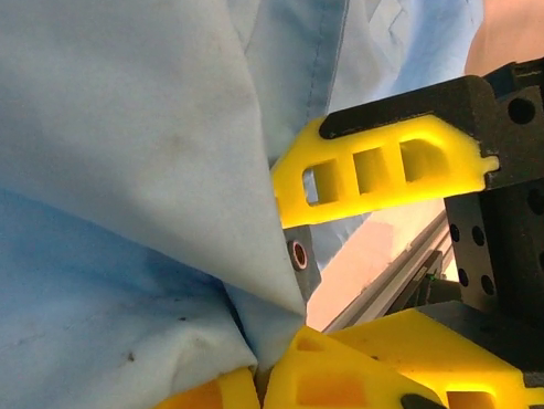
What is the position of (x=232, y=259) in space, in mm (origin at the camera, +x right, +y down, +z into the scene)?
(-7, 9, 72)

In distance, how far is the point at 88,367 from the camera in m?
0.061

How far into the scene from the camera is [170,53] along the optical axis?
64 millimetres

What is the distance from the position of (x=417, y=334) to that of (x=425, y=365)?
22mm

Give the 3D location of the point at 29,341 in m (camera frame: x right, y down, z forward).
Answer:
(-0.035, 0.020, 0.062)

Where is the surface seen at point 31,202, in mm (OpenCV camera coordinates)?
(-37, 0, 64)

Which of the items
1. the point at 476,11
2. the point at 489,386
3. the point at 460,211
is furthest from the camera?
the point at 476,11

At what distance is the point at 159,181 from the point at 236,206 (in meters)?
0.014

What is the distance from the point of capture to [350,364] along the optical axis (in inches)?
2.97

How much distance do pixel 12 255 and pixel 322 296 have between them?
232mm

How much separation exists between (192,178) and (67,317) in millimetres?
29

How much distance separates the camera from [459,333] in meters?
0.124

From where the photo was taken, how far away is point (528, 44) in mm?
652

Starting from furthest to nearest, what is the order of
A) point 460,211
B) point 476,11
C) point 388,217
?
point 388,217 > point 476,11 > point 460,211

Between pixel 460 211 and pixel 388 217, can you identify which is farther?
pixel 388 217

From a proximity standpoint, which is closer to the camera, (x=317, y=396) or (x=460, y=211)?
(x=317, y=396)

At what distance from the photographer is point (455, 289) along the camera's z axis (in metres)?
0.455

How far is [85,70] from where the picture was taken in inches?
2.31

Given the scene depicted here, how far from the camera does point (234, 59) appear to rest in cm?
7.0

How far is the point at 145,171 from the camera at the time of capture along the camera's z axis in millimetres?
63

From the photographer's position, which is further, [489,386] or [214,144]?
[489,386]

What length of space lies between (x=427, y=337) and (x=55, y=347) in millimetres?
99
